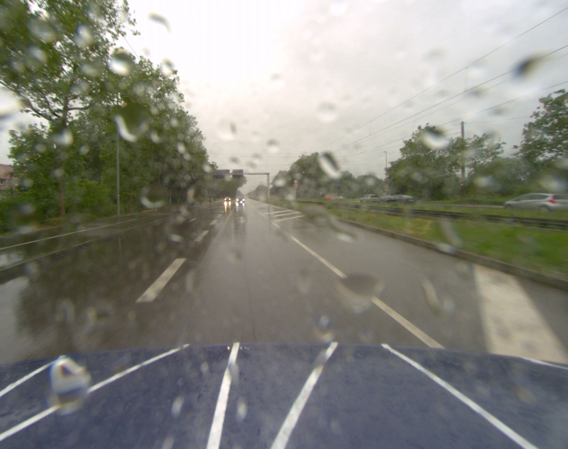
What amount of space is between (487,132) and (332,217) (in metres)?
32.7

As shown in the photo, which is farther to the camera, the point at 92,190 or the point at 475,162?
the point at 475,162

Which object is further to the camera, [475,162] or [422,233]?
[475,162]

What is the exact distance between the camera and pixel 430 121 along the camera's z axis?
52.2 m

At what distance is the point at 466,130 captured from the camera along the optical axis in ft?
147

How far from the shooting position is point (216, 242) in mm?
10271

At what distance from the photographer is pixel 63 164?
14.8 m

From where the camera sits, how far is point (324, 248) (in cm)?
902

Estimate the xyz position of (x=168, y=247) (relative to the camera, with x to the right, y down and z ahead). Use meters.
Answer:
(-3.93, 0.78, 9.29)

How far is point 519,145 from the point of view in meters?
35.1

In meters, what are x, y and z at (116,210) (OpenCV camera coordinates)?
(-13.68, -1.05, 21.55)

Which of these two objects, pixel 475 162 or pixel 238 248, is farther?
pixel 475 162

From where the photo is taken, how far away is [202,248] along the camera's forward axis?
914 cm

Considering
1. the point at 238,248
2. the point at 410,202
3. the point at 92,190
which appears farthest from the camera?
the point at 410,202

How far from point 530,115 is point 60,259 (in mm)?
38784

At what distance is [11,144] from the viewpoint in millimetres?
12260

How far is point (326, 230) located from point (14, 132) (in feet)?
52.6

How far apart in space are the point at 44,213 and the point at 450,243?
1753 centimetres

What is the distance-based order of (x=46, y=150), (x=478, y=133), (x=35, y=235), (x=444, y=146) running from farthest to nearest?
(x=444, y=146) → (x=478, y=133) → (x=46, y=150) → (x=35, y=235)

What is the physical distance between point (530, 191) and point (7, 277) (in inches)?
1733

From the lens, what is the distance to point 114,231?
12617 millimetres

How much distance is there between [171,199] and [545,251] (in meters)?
37.6

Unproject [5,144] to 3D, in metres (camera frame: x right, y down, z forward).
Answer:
(-13.89, -3.92, 12.07)
